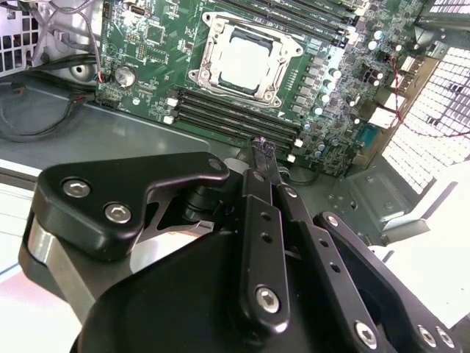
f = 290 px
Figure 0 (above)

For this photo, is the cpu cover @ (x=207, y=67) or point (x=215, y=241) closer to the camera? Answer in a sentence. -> Point (x=215, y=241) is in front.
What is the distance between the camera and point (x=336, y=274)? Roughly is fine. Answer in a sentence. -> It's roughly 3 in from the lens.
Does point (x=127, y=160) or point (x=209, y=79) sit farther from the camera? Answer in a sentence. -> That would be point (x=209, y=79).
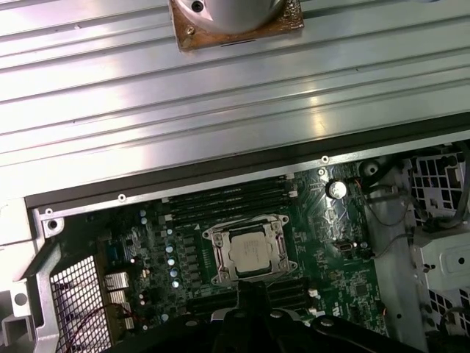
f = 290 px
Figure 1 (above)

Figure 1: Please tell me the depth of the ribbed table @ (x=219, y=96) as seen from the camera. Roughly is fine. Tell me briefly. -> 14 in or so.
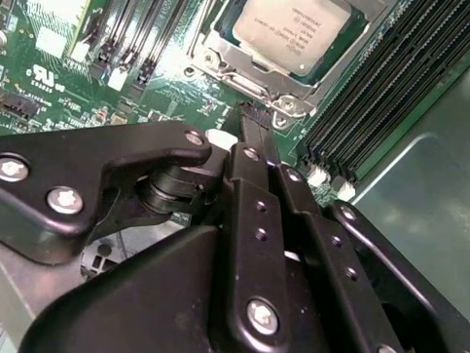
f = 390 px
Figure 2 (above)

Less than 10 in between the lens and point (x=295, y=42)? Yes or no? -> yes
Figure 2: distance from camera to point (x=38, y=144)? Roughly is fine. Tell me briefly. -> About 3 in from the camera.
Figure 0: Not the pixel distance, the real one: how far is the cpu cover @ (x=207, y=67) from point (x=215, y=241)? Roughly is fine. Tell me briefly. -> Looks like 10 in.
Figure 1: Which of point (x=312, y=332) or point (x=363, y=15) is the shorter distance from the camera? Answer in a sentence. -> Point (x=312, y=332) is nearer.
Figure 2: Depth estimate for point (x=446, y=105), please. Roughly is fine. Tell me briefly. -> About 8 in.
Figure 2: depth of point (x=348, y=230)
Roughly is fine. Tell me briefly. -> 5 in or so.
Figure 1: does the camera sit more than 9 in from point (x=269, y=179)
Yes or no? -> yes
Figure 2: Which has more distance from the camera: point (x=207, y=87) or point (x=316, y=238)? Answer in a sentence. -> Point (x=207, y=87) is more distant.
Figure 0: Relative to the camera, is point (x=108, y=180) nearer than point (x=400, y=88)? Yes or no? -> yes
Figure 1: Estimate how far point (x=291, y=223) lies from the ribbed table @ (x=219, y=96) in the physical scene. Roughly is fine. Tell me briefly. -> roughly 7 in
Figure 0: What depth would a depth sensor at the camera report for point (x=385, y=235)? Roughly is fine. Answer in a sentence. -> I'd estimate 9 in.
